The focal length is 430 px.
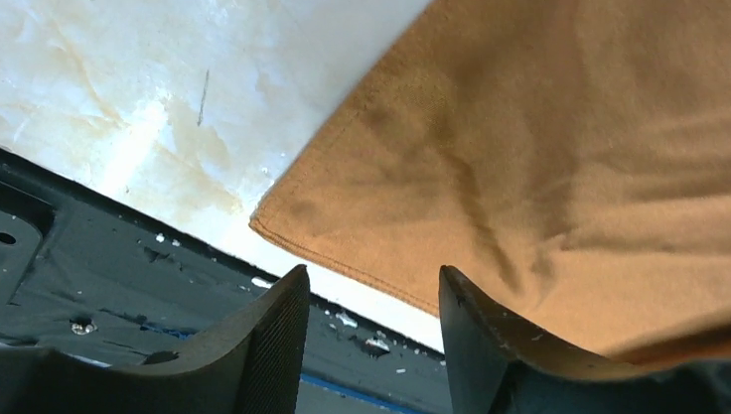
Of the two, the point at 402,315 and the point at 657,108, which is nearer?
the point at 657,108

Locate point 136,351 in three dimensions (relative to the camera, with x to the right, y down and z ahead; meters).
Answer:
(-0.119, 0.076, 0.222)

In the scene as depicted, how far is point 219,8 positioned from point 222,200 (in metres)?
0.07

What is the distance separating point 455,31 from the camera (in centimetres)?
11.4

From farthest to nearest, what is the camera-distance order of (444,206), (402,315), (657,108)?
(402,315)
(444,206)
(657,108)

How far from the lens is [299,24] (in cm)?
11.3

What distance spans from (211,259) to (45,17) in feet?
0.33

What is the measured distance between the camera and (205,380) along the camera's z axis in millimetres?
57

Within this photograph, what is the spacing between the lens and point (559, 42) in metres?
0.12

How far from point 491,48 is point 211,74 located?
0.257 ft

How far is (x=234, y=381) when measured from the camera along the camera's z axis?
68 mm

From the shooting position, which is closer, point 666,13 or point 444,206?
point 666,13

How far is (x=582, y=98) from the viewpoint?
0.13m

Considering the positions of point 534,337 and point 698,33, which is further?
point 698,33

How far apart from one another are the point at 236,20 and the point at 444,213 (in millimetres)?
95

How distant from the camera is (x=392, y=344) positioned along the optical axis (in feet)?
0.76

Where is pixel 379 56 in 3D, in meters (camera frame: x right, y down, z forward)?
(0.004, -0.041, 0.119)

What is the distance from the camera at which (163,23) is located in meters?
0.11

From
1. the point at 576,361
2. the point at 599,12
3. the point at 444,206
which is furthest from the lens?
the point at 444,206

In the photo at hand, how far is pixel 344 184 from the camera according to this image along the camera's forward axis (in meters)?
0.15

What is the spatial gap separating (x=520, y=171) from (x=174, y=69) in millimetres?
113

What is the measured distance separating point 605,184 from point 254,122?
0.405 ft

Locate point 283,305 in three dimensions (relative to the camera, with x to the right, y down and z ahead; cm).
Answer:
(-2.0, 2.4, 10.5)
